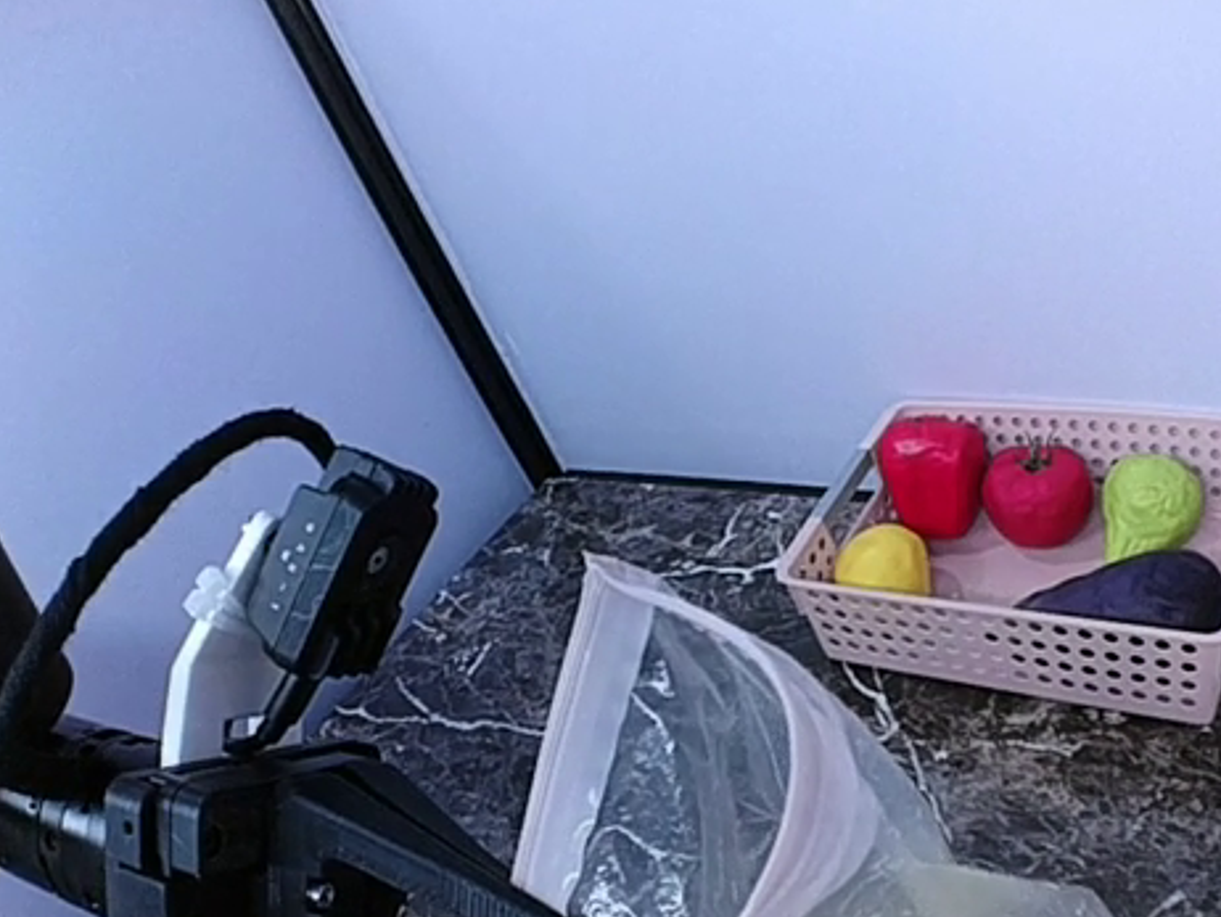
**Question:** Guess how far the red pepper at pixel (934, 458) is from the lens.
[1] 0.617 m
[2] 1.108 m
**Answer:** [1]

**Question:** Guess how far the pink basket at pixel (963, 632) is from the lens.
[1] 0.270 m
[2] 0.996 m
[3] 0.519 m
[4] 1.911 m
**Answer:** [3]

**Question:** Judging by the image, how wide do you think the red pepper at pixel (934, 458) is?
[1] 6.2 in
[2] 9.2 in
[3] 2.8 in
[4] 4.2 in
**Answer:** [3]

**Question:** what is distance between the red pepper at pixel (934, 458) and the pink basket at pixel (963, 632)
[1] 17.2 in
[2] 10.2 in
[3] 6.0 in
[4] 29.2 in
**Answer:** [3]

